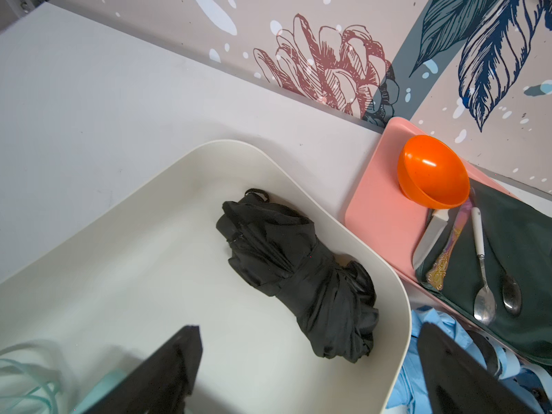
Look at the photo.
How much left-right adjustment before the fingers are lined up with the boxed black umbrella?
=> 0.4 inches to the left
Are my finger tips less than 4.9 inches off from the storage box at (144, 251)? (yes/no)
=> No
how far r the fingers from the pink tray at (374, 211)
=> 10.5 inches
